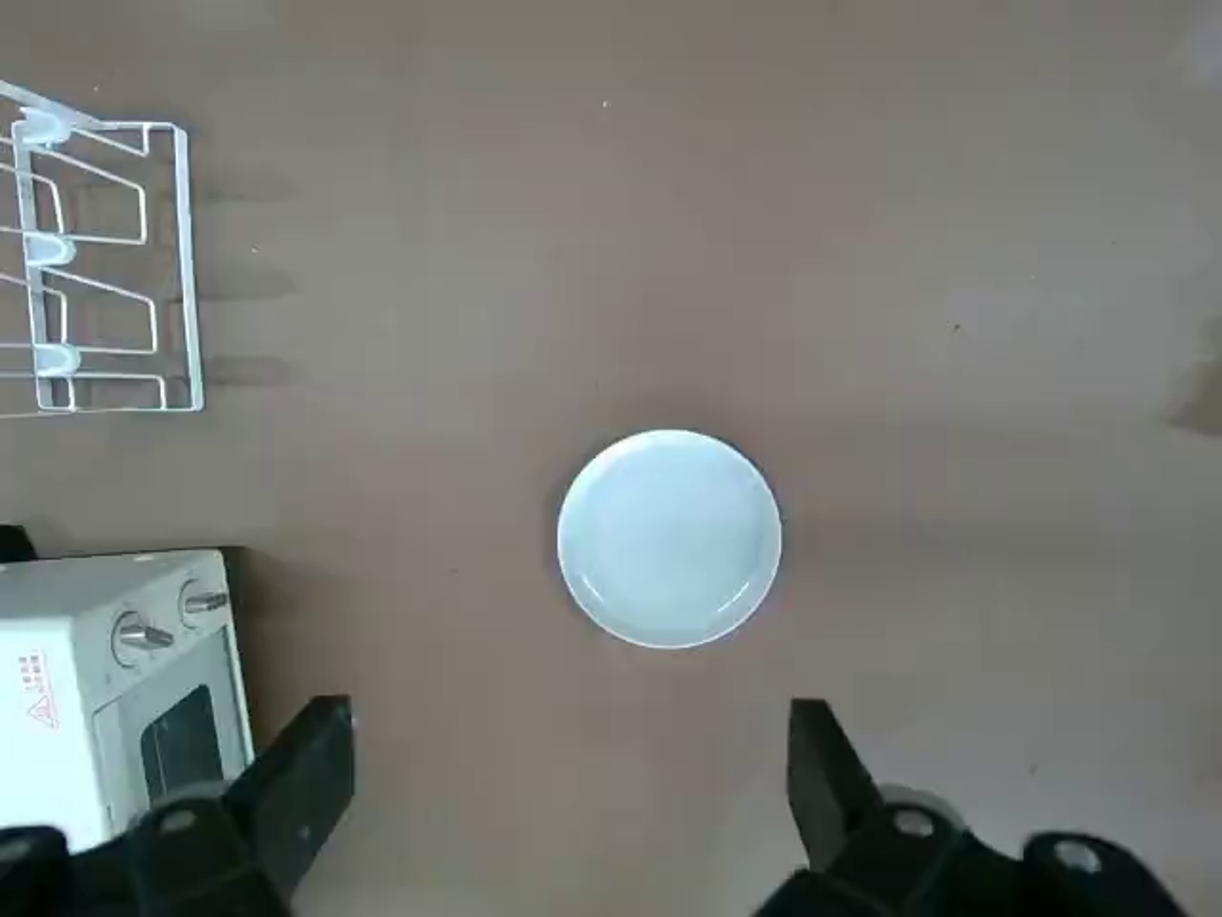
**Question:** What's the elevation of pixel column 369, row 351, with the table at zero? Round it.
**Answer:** 0 centimetres

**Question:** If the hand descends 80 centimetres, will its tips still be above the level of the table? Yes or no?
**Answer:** no

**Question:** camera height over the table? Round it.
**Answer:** 62 centimetres

